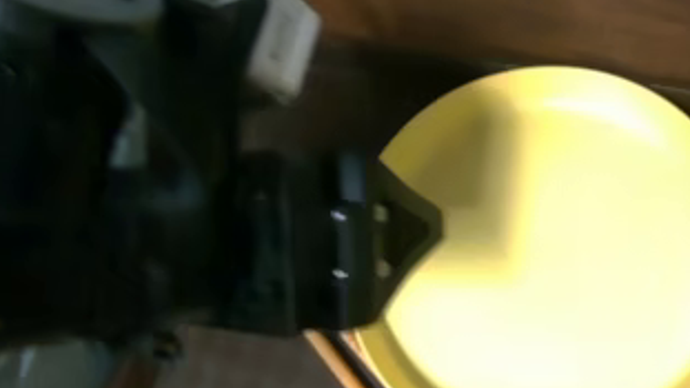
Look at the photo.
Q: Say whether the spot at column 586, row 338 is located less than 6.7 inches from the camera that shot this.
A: No.
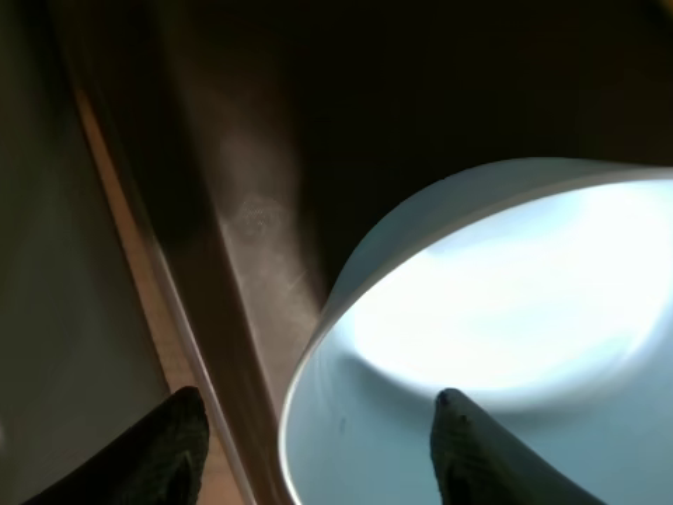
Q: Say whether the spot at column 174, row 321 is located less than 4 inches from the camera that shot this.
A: No.
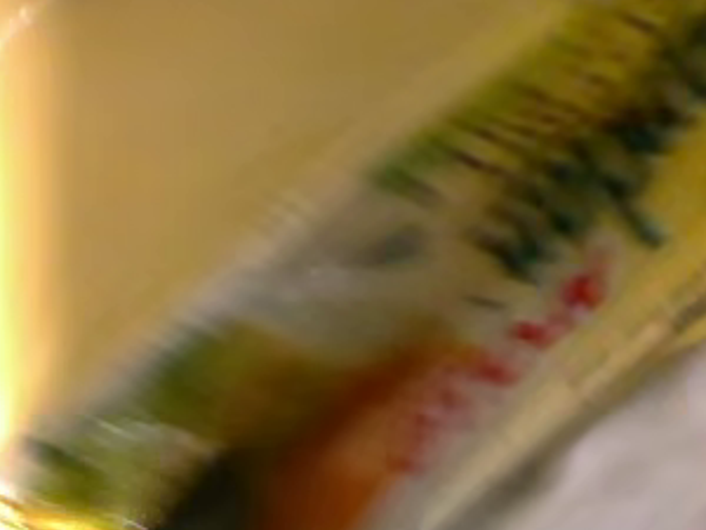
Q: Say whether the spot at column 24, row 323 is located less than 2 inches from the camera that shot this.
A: No.
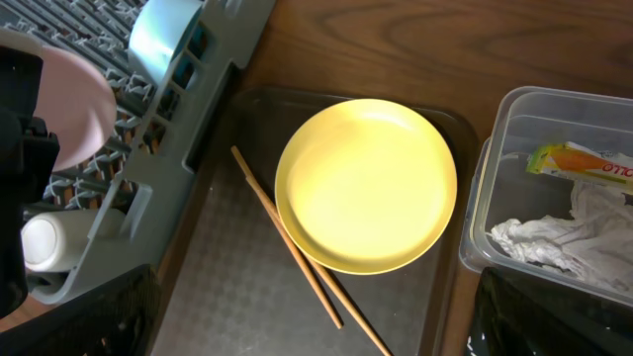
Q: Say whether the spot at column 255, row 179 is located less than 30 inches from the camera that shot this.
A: Yes.
